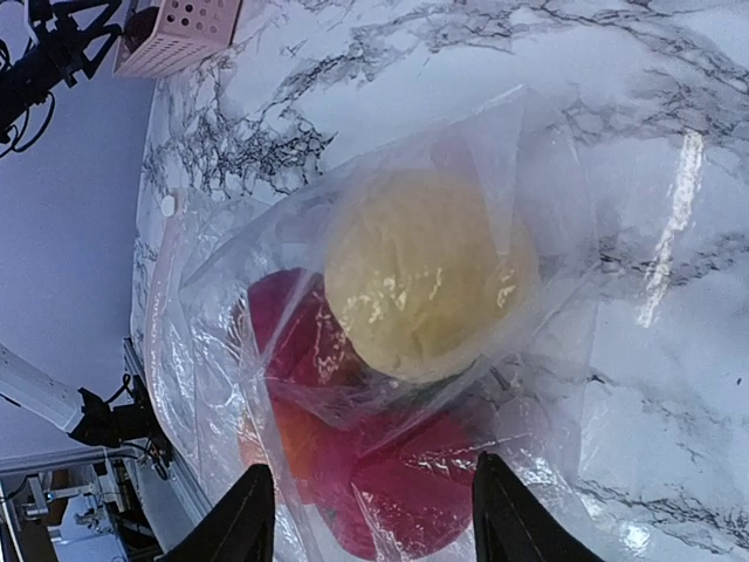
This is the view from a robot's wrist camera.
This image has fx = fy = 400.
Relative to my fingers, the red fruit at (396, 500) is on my right.
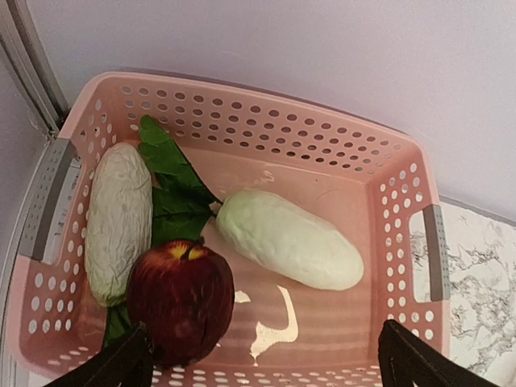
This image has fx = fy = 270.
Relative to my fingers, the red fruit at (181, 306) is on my left.
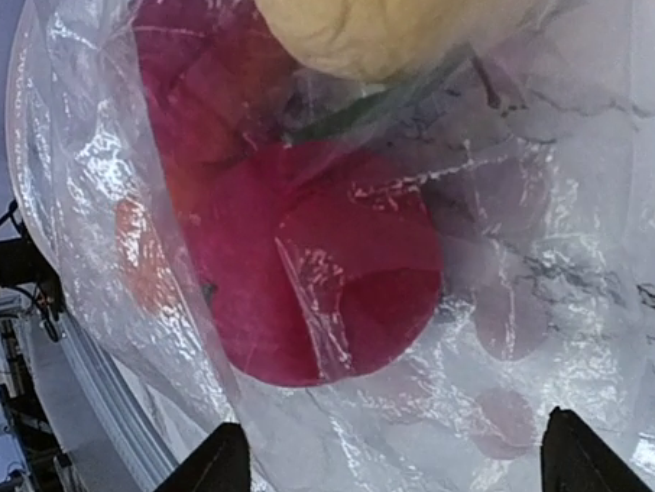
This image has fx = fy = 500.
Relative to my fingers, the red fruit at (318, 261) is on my left.
